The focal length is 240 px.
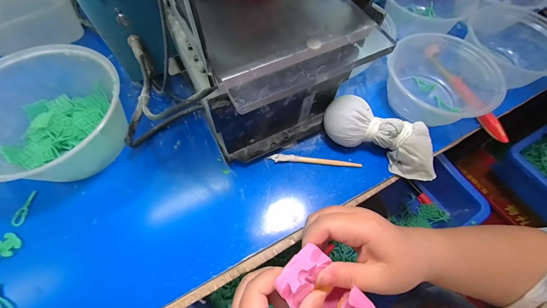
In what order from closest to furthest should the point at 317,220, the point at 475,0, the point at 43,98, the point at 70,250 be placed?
the point at 317,220 < the point at 70,250 < the point at 43,98 < the point at 475,0

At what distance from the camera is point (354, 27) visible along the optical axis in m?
0.196

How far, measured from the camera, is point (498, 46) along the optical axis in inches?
15.14

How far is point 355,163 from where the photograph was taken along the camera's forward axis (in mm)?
303

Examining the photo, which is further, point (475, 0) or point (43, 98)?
point (475, 0)

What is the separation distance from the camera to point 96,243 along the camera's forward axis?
0.855ft

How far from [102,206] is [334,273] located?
263 mm

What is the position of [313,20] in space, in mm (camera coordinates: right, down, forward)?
(33, -110, 200)

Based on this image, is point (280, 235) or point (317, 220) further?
point (280, 235)

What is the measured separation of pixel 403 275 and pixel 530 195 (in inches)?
18.14

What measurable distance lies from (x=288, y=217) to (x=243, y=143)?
10.1 cm

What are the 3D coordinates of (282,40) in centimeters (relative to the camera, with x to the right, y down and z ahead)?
(0.7, -8.8, 18.8)

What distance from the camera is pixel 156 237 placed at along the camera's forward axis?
264mm

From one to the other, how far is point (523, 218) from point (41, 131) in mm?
865

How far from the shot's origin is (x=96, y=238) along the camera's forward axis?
0.263 m

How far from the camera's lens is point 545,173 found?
47.6 centimetres

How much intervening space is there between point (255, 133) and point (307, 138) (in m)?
0.076

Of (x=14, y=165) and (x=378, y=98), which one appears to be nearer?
(x=14, y=165)

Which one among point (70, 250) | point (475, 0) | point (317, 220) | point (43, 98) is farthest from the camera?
point (475, 0)

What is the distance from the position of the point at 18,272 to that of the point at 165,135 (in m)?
0.201

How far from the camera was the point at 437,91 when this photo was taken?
1.143 ft

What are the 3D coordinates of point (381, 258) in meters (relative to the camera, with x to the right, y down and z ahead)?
(0.087, 0.084, 0.193)

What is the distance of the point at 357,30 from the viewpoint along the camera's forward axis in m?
0.195
